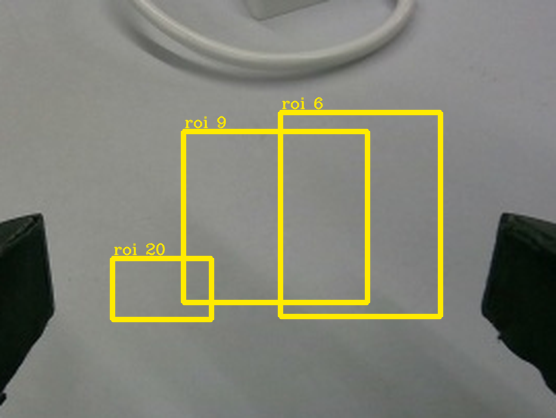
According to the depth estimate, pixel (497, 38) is 194 millimeters from the camera.
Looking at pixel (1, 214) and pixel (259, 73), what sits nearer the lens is pixel (1, 214).
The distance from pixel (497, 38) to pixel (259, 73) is 99 millimeters.
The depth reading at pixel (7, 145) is 172 millimeters.
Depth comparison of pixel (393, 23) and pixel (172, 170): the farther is pixel (393, 23).
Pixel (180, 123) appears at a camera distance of 175 millimeters.
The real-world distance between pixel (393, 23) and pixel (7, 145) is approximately 166 millimeters.
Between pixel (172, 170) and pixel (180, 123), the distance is 24 millimeters.
